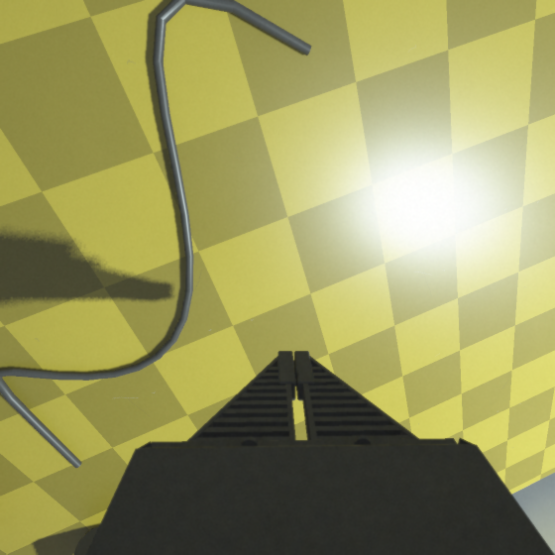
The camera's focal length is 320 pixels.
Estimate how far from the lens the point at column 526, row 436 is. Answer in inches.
It's roughly 14.7 inches from the lens.

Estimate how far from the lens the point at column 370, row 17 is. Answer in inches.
It's roughly 6.4 inches from the lens.

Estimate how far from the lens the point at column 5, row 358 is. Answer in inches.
It's roughly 7.3 inches from the lens.

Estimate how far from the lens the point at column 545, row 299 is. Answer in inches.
It's roughly 11.2 inches from the lens.

